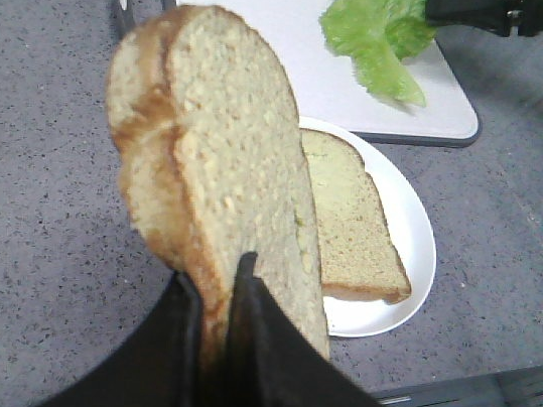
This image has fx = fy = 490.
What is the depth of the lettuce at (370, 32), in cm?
50.3
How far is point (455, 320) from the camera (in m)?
0.366
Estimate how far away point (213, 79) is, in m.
0.126
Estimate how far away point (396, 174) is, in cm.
40.5
